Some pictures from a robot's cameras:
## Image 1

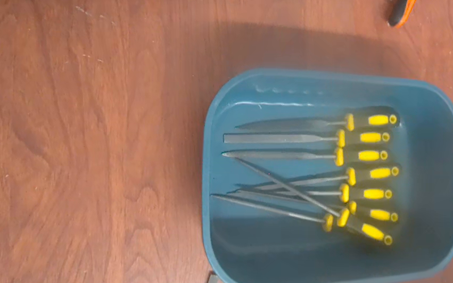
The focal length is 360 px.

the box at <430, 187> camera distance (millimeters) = 347
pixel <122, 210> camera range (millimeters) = 318
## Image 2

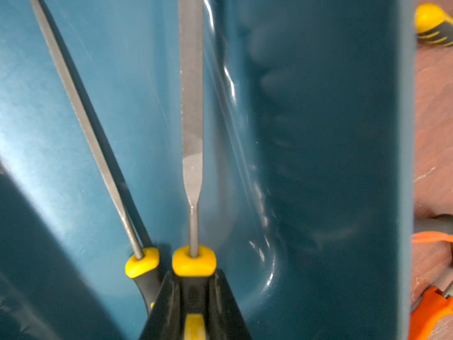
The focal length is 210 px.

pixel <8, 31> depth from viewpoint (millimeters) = 62
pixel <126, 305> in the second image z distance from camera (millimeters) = 111
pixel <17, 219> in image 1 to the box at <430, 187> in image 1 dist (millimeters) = 373
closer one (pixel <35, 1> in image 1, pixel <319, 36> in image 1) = pixel <35, 1> in image 1
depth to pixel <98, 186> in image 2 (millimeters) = 88
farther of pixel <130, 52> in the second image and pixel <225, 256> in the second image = pixel <225, 256> in the second image
